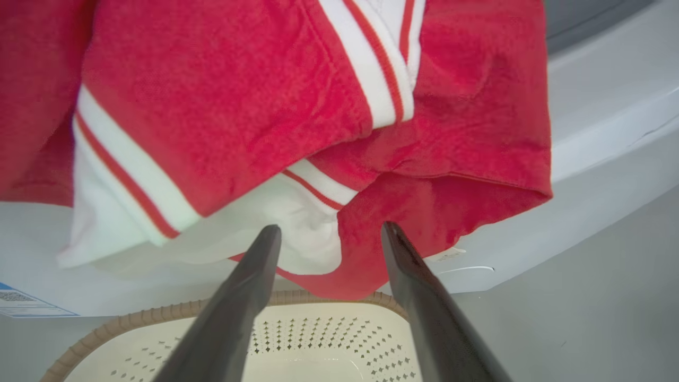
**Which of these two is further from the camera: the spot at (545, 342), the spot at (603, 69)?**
The spot at (545, 342).

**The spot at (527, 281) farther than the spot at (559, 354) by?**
It's 5.5 cm farther away.

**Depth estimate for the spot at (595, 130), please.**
Approximately 13.4 cm.

